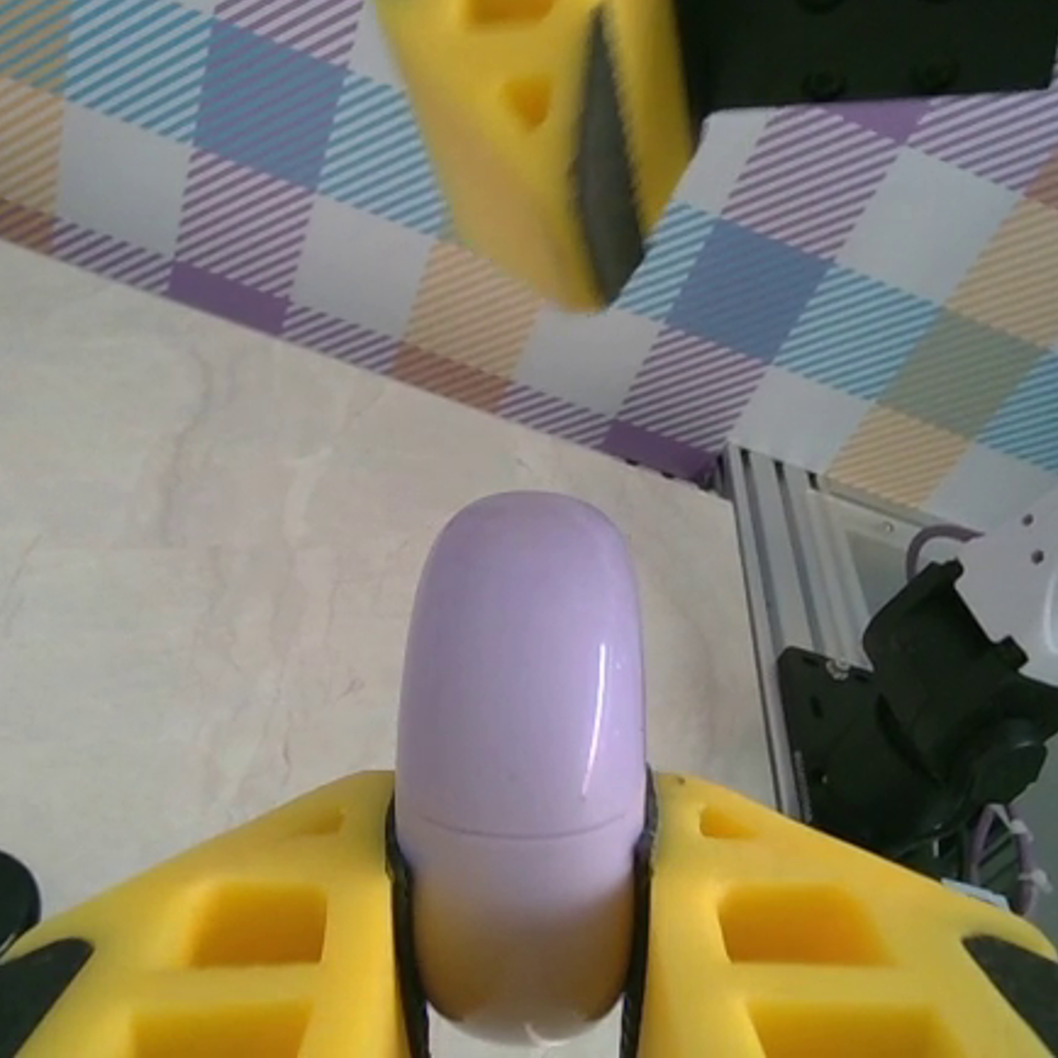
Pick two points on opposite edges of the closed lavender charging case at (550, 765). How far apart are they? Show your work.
Actual size ~ 1.9 cm
Opposite edges: (396, 765), (644, 765)
Size in pixels = 644 - 396 = 248 px
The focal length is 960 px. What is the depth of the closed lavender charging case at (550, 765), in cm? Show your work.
Distance = focal length * actual size / size in pixels = 960 * 1.9 / 248 = 7.4 cm
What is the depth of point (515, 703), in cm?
6.8
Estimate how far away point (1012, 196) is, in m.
0.626
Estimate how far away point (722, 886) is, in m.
0.067
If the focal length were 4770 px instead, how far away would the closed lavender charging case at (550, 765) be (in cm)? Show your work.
Distance = focal length * actual size / size in pixels = 4770 * 1.9 / 248 = 36.5 cm
